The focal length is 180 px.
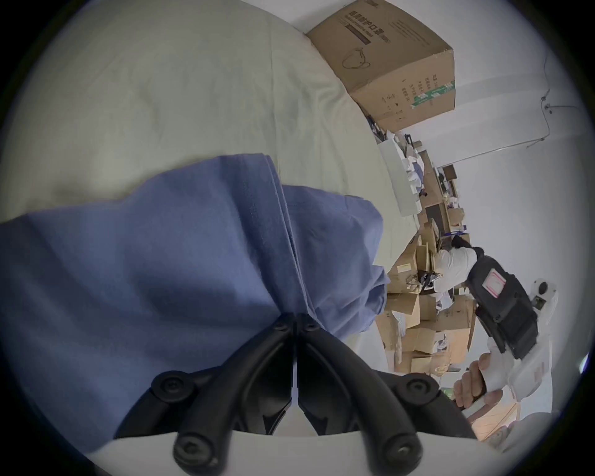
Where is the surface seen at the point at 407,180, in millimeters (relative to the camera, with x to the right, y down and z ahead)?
(370, -196, 498)

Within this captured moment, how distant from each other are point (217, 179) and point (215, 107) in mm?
91

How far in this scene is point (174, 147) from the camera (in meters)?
0.10

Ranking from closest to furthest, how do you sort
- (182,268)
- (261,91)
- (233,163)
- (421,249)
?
1. (182,268)
2. (233,163)
3. (261,91)
4. (421,249)

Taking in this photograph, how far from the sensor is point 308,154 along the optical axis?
0.20 m

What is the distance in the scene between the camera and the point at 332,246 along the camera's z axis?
14.6cm

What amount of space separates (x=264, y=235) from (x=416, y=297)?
1390 mm

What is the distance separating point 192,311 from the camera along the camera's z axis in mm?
86

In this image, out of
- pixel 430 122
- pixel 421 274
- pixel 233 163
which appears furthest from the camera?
pixel 430 122

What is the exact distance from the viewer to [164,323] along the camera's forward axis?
0.247ft

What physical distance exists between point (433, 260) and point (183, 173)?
5.690ft

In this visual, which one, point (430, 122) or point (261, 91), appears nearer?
point (261, 91)

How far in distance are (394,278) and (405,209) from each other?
2.812 ft

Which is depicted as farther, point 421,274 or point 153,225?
point 421,274

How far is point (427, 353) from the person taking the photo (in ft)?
4.40

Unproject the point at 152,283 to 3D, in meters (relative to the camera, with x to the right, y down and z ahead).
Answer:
(-0.080, 0.025, 0.074)

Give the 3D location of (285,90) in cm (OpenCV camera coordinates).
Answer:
(-1.8, -22.4, 20.5)

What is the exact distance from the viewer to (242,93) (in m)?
0.15

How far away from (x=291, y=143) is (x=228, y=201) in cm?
12.4

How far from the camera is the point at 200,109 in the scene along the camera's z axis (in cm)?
11.4

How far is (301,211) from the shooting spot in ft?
0.47

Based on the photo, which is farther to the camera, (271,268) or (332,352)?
(271,268)

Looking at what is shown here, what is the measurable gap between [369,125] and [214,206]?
26.32 inches
